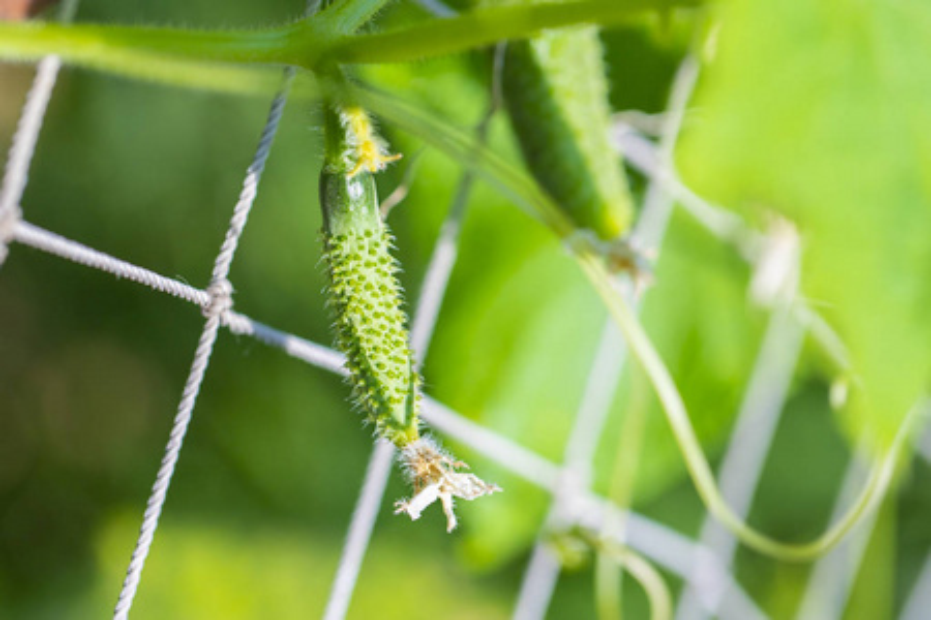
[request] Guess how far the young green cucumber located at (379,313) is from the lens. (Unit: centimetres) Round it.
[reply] 28 cm
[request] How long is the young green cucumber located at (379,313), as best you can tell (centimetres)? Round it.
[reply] 7 cm
